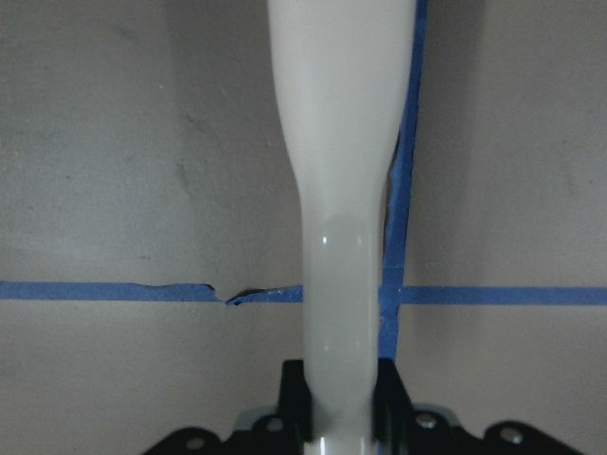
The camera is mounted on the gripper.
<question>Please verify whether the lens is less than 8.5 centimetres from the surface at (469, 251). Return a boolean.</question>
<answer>False</answer>
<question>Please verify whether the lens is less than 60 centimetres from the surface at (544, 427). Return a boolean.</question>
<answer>True</answer>
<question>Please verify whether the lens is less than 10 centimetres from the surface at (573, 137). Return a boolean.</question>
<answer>False</answer>
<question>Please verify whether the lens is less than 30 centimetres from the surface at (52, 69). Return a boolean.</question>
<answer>True</answer>
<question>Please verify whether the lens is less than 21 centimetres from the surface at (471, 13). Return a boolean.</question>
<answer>True</answer>
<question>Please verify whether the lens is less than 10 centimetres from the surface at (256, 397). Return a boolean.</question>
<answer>False</answer>
